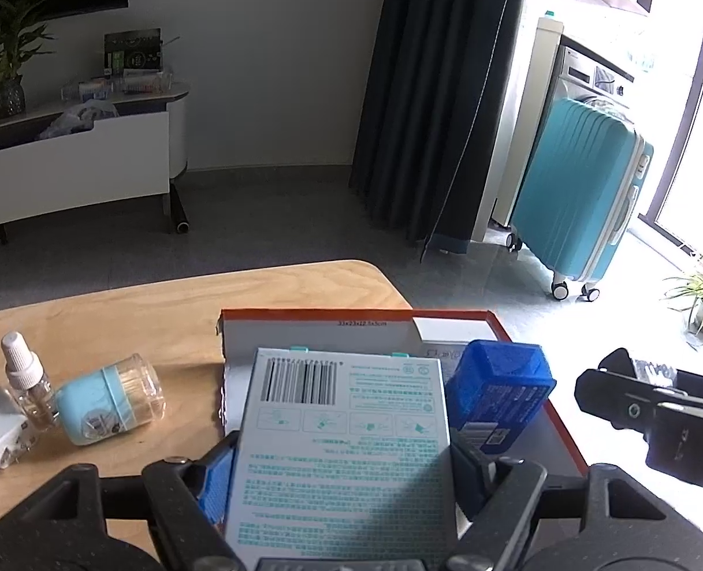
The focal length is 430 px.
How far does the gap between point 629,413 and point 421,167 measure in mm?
1238

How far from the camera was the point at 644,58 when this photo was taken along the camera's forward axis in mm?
1891

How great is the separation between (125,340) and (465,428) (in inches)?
11.03

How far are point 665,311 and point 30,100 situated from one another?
246.3 cm

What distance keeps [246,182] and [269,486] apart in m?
1.607

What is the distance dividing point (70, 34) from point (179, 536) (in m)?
1.556

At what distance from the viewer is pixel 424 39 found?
45.75 inches

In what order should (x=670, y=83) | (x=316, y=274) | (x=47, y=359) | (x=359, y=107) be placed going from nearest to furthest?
(x=47, y=359) < (x=316, y=274) < (x=359, y=107) < (x=670, y=83)

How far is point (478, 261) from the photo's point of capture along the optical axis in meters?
1.413

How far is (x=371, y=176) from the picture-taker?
157.2 centimetres

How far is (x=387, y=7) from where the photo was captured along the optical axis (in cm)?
129.2

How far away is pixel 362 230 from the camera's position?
4.755ft

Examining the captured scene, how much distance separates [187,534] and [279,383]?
78 mm

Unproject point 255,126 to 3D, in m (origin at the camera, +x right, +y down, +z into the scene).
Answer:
(-0.348, -0.596, 1.506)

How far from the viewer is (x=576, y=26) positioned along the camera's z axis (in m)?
1.839

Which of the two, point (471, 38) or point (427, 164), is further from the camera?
point (427, 164)

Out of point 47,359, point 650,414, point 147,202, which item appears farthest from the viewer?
point 147,202

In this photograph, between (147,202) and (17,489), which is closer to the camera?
(17,489)

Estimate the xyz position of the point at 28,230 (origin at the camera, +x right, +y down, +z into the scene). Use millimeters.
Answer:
(-1110, -234, 1186)

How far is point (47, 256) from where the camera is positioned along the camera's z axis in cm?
106.8

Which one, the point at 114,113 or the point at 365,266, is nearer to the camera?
the point at 365,266

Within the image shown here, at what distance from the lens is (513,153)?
5.122 feet

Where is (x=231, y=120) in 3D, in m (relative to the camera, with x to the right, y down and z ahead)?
(-0.427, -0.608, 1.454)
